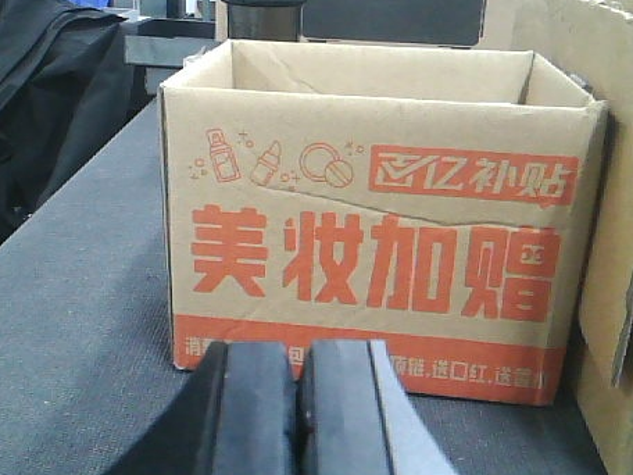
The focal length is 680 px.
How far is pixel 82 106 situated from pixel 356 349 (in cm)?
95.5

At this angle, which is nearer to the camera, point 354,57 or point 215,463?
point 215,463

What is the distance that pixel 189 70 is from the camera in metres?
0.34

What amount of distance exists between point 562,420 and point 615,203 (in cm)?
12.4

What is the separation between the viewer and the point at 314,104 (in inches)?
11.74

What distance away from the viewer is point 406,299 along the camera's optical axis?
337mm

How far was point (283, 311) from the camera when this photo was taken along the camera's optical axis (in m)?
0.34

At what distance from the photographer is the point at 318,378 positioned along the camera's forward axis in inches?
3.61

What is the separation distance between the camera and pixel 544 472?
0.33 meters

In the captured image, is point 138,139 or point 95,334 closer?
point 95,334

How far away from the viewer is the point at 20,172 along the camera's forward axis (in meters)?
1.02

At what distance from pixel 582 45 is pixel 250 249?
0.650 feet

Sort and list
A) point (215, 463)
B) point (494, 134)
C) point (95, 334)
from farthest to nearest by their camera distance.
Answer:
point (95, 334)
point (494, 134)
point (215, 463)

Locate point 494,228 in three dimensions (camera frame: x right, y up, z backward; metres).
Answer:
(0.081, 0.004, -0.317)

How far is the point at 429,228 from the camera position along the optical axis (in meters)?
0.32

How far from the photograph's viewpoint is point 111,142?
2.485ft

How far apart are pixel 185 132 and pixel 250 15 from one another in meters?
0.38

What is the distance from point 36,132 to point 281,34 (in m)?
0.51

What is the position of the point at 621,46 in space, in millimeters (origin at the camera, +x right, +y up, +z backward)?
(131, 82, -298)

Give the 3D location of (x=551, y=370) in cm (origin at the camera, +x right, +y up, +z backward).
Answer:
(11.6, -6.5, -35.3)

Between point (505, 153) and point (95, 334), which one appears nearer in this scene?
point (505, 153)

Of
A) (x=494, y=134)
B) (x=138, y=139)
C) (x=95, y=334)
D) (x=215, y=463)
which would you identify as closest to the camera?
(x=215, y=463)
